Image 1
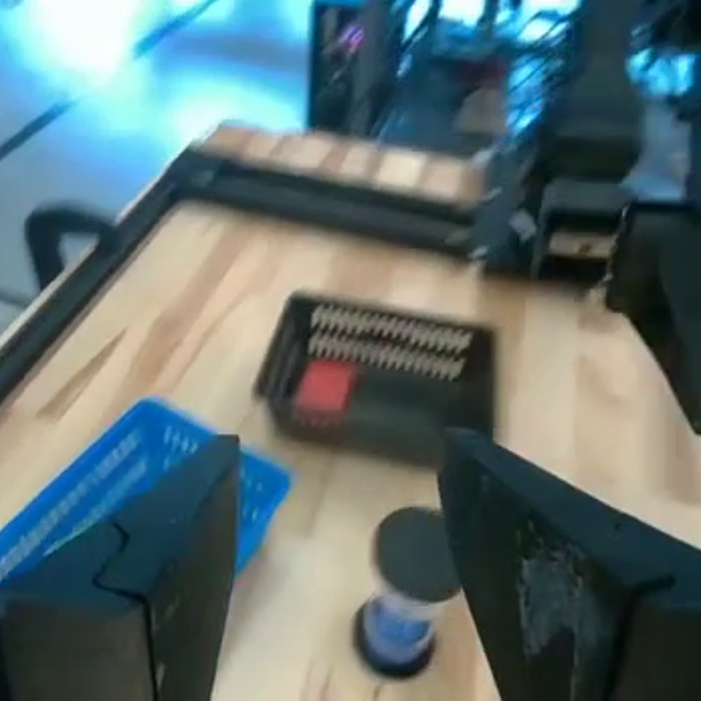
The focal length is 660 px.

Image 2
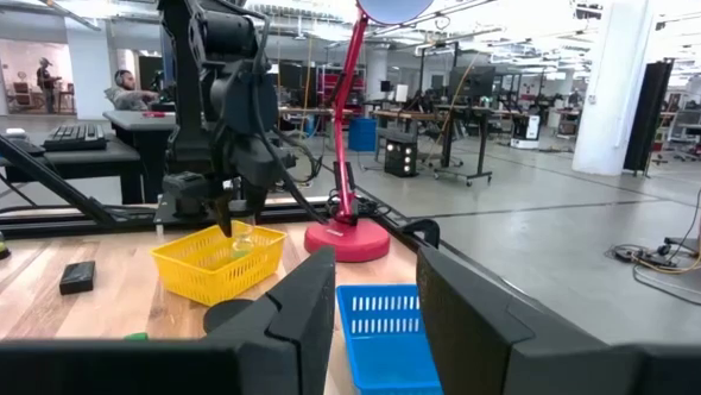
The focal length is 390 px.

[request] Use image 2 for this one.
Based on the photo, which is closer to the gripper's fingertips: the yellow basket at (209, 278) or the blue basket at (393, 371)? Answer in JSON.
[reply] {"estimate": "blue basket"}
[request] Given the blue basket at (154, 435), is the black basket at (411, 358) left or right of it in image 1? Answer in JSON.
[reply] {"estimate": "right"}
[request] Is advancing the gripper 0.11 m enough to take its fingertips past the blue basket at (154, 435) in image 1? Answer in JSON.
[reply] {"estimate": false}
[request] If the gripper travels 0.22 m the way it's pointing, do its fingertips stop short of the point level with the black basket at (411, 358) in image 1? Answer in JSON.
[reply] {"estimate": true}
